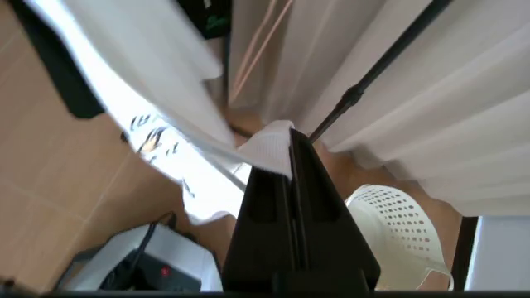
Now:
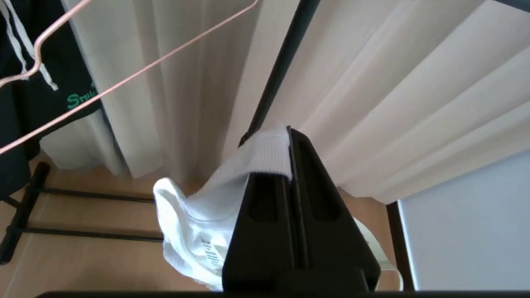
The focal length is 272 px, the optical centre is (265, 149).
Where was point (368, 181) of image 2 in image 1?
[452, 184]
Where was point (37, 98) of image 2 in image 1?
[190, 12]
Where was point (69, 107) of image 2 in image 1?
[206, 26]
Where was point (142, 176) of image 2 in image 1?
[237, 108]
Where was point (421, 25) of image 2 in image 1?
out of view
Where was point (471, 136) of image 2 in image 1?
out of view
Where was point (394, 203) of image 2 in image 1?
[474, 217]
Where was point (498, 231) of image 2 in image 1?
out of view
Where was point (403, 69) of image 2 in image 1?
out of view
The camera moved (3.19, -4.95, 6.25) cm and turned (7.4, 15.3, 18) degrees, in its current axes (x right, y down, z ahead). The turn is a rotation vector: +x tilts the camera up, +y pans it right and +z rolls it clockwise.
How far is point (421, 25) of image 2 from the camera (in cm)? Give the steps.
Same point in image 1: out of view, so can't triangulate
Estimated depth ≈ 54.9 cm
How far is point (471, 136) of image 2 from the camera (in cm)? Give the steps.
Same point in image 1: out of view, so can't triangulate
Estimated depth ≈ 90.3 cm
